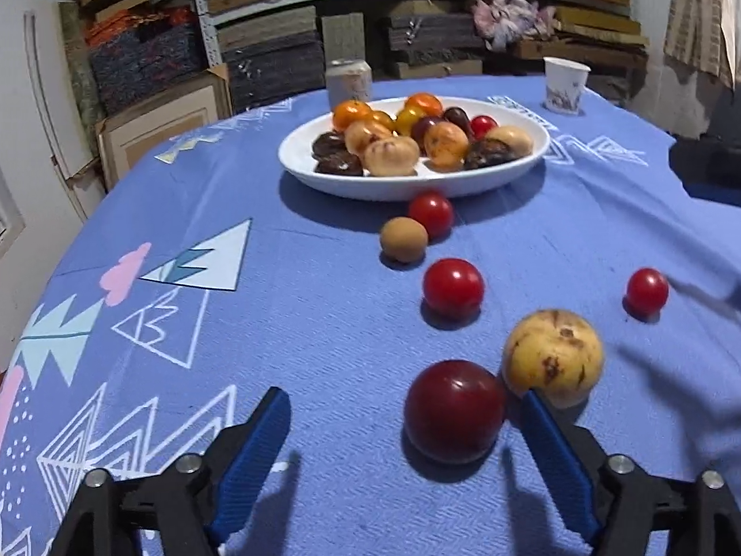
The photo shows the yellow spotted fruit seen at [553, 357], relative to the small tan fruit seen at [403, 240], on the right.
Toward the small tan fruit seen at [403, 240], the white oval plate seen at [352, 188] needs a camera-frame move of 36 mm right, 42 mm down and 27 mm back.
Pushing the white oval plate seen at [352, 188] to the yellow spotted fruit seen at [553, 357] moves it, in depth from the camera, closer
Pushing the small tan fruit seen at [403, 240] to the dark red plum seen at [455, 410] moves it, in depth from the camera, closer
The vertical direction in the picture that takes the white oval plate seen at [352, 188] to the yellow spotted fruit seen at [553, 357] is down.
Considering only the image's vertical axis, the way the dark red plum seen at [455, 410] lies from the small tan fruit seen at [403, 240] is down.
